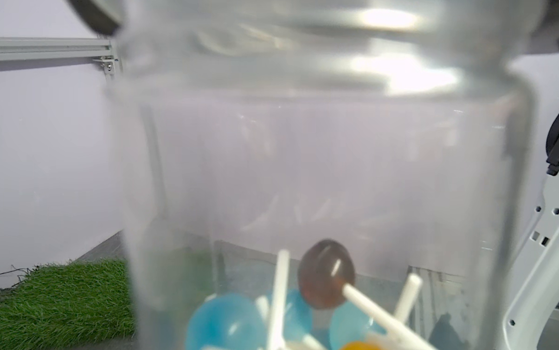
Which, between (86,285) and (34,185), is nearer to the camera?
(86,285)

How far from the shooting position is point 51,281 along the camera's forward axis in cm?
56.5

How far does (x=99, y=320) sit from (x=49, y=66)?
45.7 cm

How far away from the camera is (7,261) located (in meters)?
0.597

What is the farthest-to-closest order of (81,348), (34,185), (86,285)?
1. (34,185)
2. (86,285)
3. (81,348)

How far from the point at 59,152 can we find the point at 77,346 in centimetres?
36.5

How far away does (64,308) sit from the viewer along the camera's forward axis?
1.664ft

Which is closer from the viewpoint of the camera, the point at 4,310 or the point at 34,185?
the point at 4,310

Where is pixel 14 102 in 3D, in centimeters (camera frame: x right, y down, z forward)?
(-45.9, -11.4, 59.7)

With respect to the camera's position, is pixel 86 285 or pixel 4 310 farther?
pixel 86 285

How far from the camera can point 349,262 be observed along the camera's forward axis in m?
0.118

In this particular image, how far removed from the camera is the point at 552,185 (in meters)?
0.269

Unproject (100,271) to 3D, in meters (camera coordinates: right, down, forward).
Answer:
(-0.326, 0.168, 0.595)

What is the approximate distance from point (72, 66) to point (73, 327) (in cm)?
47.8

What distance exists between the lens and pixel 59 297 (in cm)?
52.9

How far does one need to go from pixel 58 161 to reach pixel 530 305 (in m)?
0.806

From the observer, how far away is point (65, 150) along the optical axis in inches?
27.07

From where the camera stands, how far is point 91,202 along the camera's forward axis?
75.3 centimetres

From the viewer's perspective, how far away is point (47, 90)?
645mm

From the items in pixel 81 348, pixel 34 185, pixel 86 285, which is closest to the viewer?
pixel 81 348

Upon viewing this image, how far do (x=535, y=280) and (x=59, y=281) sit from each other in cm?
69.6

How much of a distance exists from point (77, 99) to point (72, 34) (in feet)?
0.383

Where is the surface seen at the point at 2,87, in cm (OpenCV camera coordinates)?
(-46.1, -13.4, 57.7)
